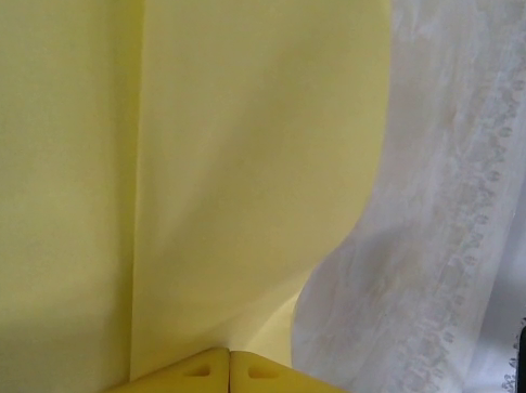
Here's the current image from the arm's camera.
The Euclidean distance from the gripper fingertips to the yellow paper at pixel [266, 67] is 64 millimetres.
